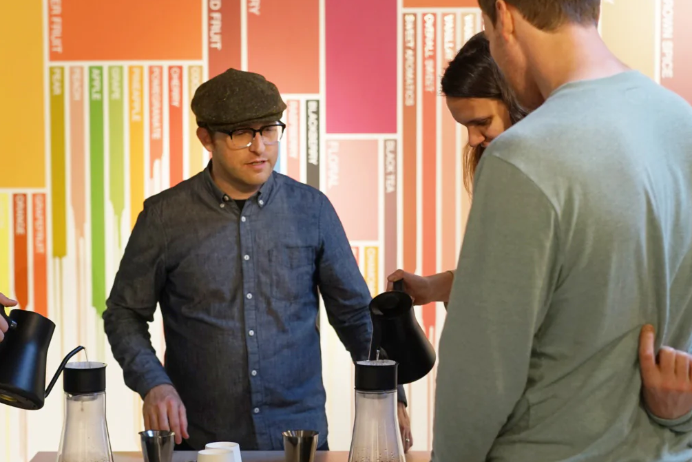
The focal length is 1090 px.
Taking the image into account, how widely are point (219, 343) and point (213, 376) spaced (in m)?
0.08

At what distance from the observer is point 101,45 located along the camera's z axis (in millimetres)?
3974

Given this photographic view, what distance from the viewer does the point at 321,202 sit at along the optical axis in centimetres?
278

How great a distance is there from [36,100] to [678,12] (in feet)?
7.80

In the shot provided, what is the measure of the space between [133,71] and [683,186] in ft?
9.41

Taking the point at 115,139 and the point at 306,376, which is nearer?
the point at 306,376

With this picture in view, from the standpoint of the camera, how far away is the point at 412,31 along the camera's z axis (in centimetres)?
405

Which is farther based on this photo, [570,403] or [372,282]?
[372,282]

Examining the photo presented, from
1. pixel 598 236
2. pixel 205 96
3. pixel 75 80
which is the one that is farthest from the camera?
pixel 75 80

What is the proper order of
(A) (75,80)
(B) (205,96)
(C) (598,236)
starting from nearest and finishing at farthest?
(C) (598,236)
(B) (205,96)
(A) (75,80)

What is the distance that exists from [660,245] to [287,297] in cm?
137

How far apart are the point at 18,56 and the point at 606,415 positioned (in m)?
3.09

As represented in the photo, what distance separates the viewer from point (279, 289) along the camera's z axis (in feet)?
8.67

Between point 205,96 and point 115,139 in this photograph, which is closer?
point 205,96

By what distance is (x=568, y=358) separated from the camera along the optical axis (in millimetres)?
1428

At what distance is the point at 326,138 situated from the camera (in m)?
4.03

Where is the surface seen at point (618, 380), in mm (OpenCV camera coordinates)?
(354, 195, 1427)

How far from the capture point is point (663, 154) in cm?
143

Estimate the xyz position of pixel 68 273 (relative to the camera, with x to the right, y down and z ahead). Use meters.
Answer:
(-1.04, 0.16, 4.02)

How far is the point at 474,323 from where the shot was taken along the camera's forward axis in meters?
1.42

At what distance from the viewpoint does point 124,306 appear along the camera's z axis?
264cm

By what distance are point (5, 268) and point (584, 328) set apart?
3.04 metres

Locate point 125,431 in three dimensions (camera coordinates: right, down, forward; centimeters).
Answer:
(-83, 75, 403)
